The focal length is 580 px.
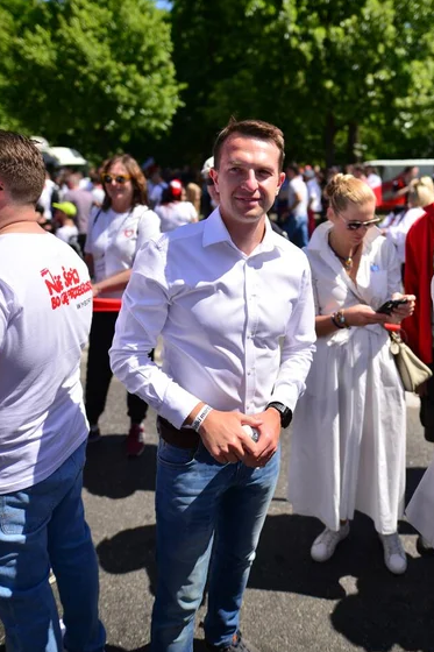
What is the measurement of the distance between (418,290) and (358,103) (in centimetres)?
1684

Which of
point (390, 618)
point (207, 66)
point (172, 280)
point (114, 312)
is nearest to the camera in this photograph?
point (172, 280)

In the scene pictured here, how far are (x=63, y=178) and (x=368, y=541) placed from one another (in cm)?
1570

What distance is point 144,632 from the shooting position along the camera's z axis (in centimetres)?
256

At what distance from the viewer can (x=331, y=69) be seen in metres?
17.6

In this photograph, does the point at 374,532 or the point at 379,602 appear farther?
the point at 374,532

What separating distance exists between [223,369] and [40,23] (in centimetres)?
2551

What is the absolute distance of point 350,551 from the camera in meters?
3.12

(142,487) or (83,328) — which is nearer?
(83,328)

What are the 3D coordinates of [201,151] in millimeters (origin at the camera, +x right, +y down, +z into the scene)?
(-834, -9591, 31711)

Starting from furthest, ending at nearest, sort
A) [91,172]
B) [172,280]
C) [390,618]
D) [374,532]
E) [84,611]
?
[91,172] → [374,532] → [390,618] → [84,611] → [172,280]

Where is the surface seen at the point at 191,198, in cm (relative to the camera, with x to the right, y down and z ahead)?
(-40, -201, 910)

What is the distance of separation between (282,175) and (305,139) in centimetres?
2778

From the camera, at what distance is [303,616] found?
2.66 metres

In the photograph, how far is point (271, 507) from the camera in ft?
11.6

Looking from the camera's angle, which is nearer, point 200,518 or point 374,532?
point 200,518

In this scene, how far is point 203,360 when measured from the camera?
1907 millimetres

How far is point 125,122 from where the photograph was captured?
73.0ft

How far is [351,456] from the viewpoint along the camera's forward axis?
2919 millimetres

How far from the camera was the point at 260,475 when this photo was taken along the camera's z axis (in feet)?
6.80

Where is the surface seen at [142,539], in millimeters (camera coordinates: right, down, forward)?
(-413, 1183, 3226)

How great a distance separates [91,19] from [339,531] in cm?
2300

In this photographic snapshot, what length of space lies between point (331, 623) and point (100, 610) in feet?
3.45
